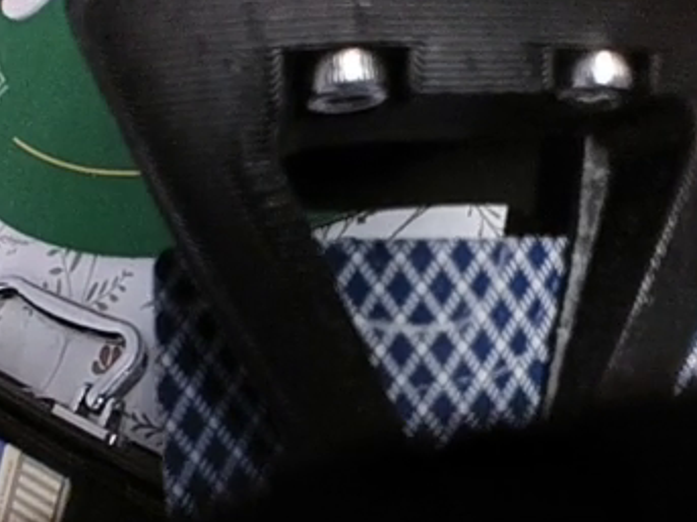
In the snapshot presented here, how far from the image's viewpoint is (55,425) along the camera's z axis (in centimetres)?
22.1

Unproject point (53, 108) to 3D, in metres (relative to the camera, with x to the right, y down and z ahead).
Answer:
(-0.147, -0.076, 0.319)

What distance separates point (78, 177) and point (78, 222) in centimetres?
2.2

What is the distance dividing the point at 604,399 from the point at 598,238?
0.017 metres

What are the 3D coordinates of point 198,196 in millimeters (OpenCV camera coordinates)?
(-11, -5, 51)

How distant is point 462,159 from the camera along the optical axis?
0.267 feet

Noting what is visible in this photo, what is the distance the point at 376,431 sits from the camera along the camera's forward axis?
0.207 feet

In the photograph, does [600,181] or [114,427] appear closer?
[600,181]

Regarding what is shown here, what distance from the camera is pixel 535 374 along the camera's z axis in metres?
0.079

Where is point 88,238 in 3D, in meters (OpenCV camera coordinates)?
(-0.111, -0.011, 0.284)

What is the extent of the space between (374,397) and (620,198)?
32 mm

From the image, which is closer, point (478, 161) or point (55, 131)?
point (478, 161)

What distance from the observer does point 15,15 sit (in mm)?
360

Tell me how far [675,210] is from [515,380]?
0.095 feet

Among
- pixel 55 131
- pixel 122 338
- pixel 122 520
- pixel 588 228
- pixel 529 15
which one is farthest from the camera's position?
pixel 55 131

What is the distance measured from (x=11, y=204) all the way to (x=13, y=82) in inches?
3.03

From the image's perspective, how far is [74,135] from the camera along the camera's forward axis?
12.10 inches

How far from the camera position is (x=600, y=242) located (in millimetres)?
69

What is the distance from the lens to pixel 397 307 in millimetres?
74

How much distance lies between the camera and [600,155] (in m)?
0.069

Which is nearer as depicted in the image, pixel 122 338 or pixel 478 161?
pixel 478 161

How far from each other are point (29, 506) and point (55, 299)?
87 mm

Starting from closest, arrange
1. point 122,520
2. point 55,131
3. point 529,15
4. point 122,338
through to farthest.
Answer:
point 529,15 → point 122,520 → point 122,338 → point 55,131
